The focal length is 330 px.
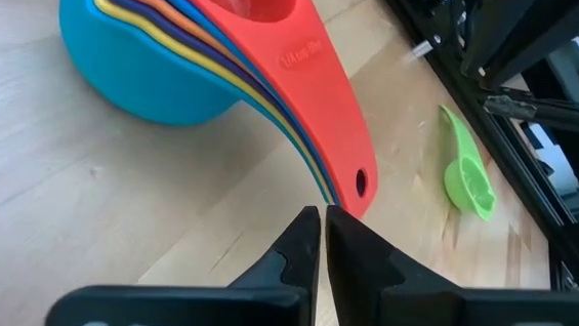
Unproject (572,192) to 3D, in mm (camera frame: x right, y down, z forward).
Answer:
(557, 58, 648)

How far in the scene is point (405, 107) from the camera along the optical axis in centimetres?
29.8

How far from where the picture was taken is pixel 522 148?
0.407m

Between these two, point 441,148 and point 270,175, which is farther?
point 441,148

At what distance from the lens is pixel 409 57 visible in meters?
0.344

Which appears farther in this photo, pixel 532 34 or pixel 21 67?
pixel 532 34

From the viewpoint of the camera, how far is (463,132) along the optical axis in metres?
0.320

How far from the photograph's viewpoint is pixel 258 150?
0.175m

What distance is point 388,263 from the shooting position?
6.7 centimetres

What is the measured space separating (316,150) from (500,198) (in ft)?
1.121

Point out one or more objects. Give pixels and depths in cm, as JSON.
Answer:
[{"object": "stacked cups", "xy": [214, 43], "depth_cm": 9.5}]

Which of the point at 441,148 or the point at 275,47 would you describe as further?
the point at 441,148

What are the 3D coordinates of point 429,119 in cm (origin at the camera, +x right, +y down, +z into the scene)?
(13.6, -4.2, 32.2)

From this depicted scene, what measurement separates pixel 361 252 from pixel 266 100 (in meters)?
0.057

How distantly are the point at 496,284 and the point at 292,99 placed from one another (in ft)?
0.942

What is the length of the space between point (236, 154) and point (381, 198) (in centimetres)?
11.3

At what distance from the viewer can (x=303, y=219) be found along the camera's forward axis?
0.093 m

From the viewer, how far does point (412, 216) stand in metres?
0.244
